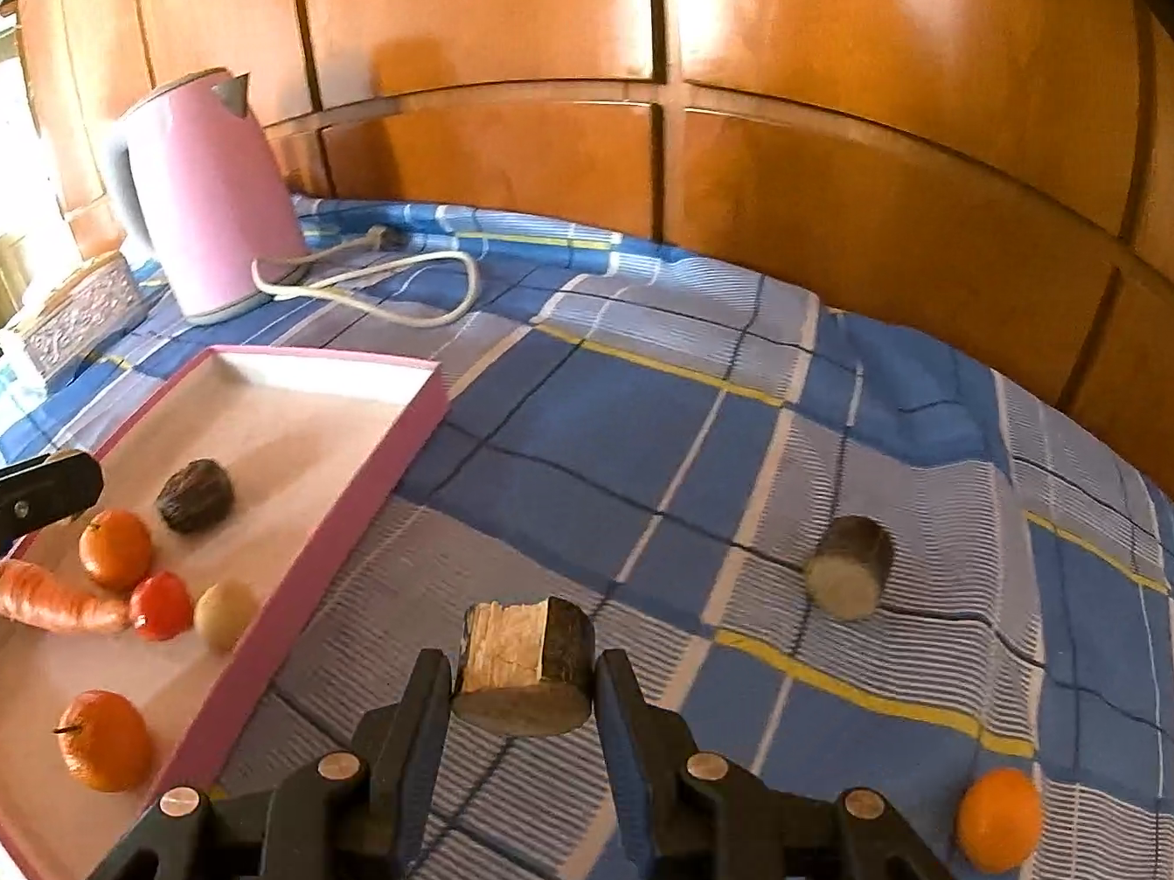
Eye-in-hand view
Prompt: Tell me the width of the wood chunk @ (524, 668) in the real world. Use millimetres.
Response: 30 mm

